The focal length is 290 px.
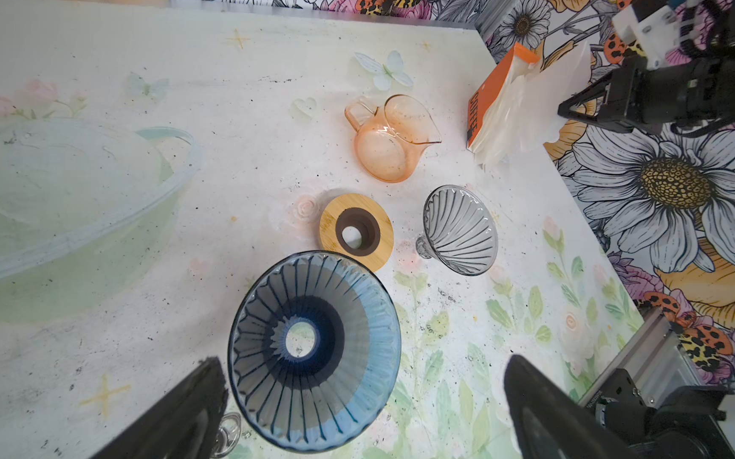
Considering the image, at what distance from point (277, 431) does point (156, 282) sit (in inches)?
8.66

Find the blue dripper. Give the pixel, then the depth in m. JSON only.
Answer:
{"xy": [357, 310], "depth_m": 0.202}

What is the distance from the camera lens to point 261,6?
46.5cm

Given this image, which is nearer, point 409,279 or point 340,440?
point 340,440

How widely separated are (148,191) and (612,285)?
0.778 metres

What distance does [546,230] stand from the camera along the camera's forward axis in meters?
0.546

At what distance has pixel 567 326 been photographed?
0.489 meters

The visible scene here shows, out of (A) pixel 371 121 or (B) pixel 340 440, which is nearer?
(B) pixel 340 440

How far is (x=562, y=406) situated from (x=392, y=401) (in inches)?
11.98

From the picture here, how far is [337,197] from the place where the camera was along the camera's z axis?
0.365 m

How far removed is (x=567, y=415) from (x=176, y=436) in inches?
3.76

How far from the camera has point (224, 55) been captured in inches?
15.56

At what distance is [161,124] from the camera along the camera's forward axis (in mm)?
333

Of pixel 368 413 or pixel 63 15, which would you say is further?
pixel 63 15

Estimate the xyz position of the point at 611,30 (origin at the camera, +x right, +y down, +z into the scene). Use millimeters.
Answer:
(481, -366, 542)

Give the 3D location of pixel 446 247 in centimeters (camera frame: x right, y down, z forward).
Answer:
(11.2, 2.2, 40.7)

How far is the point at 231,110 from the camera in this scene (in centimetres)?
37.4

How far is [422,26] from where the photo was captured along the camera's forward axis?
609mm
